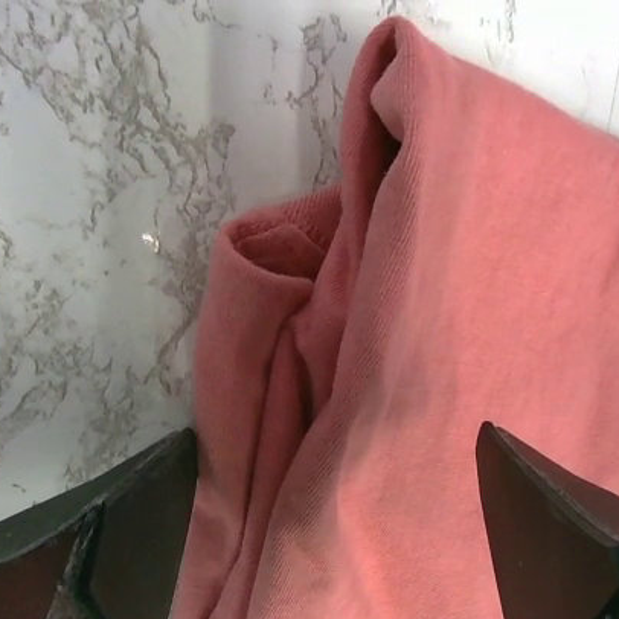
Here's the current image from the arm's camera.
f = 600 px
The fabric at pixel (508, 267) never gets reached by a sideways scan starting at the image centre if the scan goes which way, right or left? left
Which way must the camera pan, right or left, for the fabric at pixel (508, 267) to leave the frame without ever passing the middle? left
